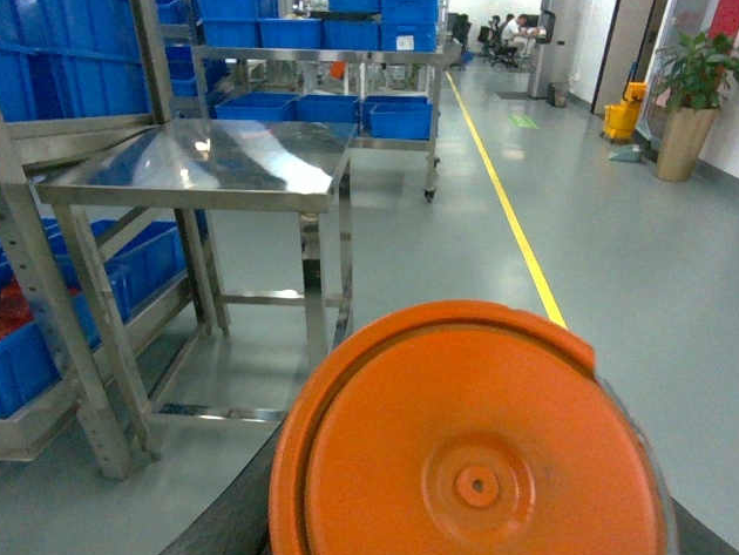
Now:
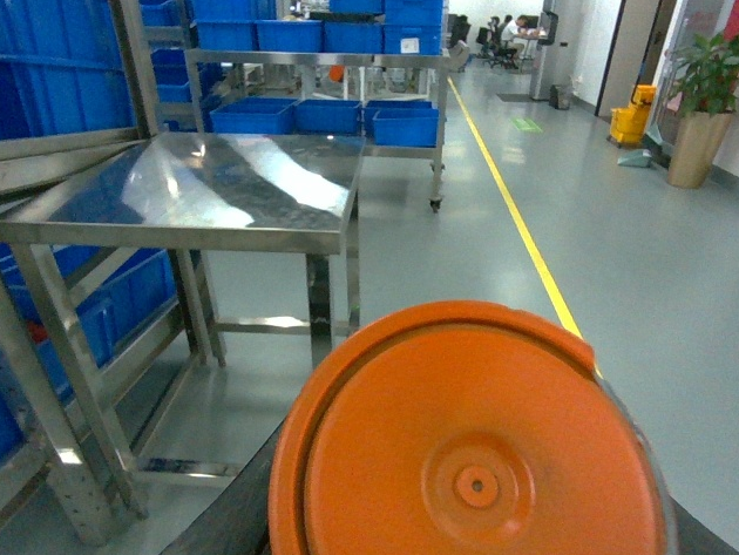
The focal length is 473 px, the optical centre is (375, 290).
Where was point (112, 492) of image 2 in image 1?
[130, 434]
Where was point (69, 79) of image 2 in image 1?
[96, 69]
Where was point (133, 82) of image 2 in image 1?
[149, 73]
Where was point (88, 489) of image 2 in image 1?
[111, 428]
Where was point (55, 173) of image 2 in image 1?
[86, 149]
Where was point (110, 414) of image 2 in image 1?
[132, 364]
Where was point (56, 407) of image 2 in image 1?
[86, 353]
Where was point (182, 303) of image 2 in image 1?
[191, 276]
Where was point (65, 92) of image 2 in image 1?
[92, 81]
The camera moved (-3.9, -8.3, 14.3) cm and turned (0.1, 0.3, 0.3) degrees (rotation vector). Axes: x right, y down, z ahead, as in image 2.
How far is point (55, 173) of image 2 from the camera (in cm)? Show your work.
In image 1: (86, 149)
Lens distortion: small
Without the rotation = (86, 149) rotated by (-0.1, -0.3, -0.3) degrees = (82, 151)
Disparity in x = 82 - 55 = 27 px
Pixels from centre = 82 - 375 = -293 px
Depth = (focal length * move right - pixels from centre * move ahead) / disparity = (473 * (-3.9) - (-293) * 14.3) / 27 = (-1844.7 - (-4189.9)) / 27 = 2345.2 / 27 = 86.9 cm
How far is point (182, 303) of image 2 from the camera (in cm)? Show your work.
In image 1: (191, 276)
Lens distortion: small
Without the rotation = (191, 276) rotated by (-0.1, -0.3, -0.3) degrees = (188, 278)
Disparity in y = 278 - 303 = -25 px
Pixels from centre = 278 - 290 = -12 px
Depth = (focal length * move down - pixels from centre * move ahead) / disparity = (473 * (-8.3) - (-12) * 14.3) / (-25) = (-3925.9 - (-171.6)) / (-25) = -3754.3 / (-25) = 150.2 cm
